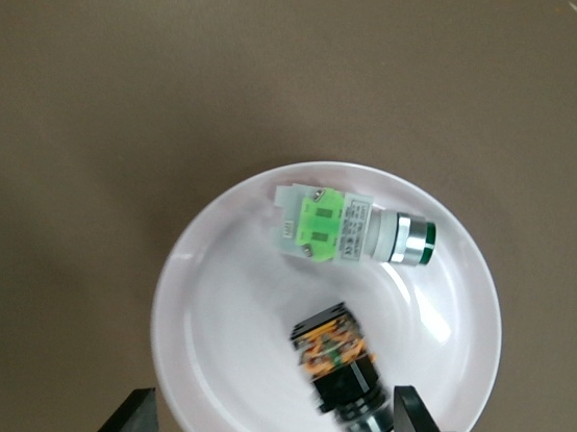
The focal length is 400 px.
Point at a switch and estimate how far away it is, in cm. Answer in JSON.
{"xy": [337, 371], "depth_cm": 20.3}
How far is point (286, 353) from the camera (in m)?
0.232
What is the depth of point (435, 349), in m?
0.225
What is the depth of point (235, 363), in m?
0.234
